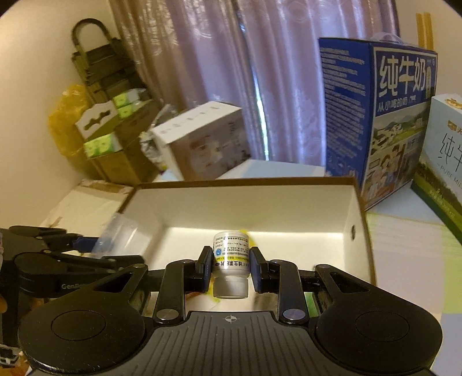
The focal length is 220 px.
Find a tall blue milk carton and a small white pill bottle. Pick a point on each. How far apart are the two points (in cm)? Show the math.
Tall blue milk carton: pixel (375, 116), depth: about 20.5 cm
Small white pill bottle: pixel (231, 257), depth: about 12.8 cm
Offset in the image plane: about 22.2 cm
Depth offset = 20.5 - 12.8 = 7.7 cm
Straight-line distance = sqrt(offset in the image plane^2 + depth offset^2) = sqrt(22.2^2 + 7.7^2) = 23.5 cm
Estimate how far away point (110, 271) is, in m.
0.153
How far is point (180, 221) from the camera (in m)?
0.393
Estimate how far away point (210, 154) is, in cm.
45.5
